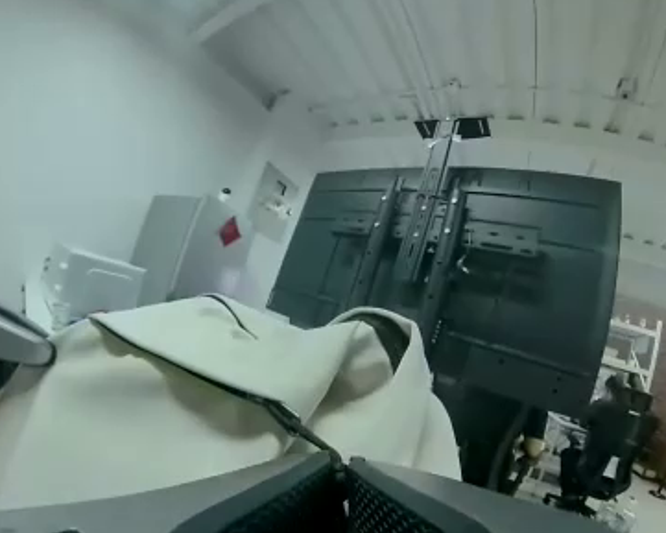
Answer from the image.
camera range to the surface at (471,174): 88 cm.
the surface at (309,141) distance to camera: 278 cm.
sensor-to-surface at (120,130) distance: 157 cm.
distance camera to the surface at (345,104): 252 cm.
